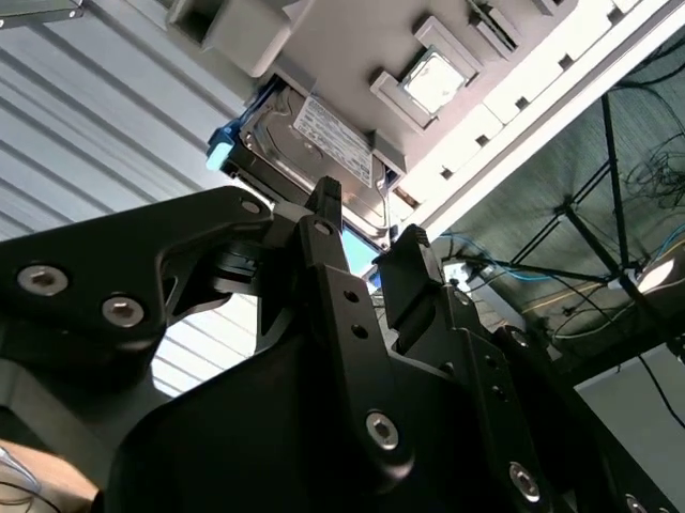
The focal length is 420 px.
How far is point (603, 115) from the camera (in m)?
1.122
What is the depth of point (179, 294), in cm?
9.1
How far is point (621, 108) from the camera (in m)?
1.109
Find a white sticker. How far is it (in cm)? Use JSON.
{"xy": [315, 122], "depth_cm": 27.8}
